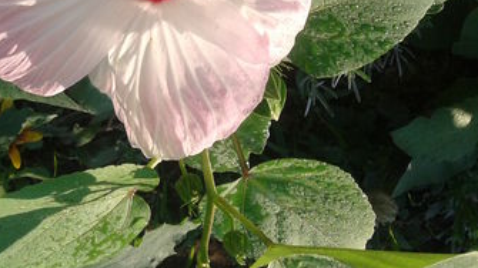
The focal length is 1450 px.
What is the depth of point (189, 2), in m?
0.862
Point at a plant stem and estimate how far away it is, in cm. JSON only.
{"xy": [207, 217], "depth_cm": 95.4}
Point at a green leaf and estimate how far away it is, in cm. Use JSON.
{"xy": [365, 6], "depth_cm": 95.9}
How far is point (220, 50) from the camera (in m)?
0.843
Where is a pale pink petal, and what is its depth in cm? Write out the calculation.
Location: (184, 76)
Edge pixels: (124, 124), (247, 24)
Span in pixels = √((247 − 124)² + (124 − 24)²) = 159 px
True span ≈ 9.3 cm
Distance from the camera = focal length × true span / span in pixels = 1450 × 9.3 / 159 = 84.8 cm
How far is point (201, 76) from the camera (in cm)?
84.7
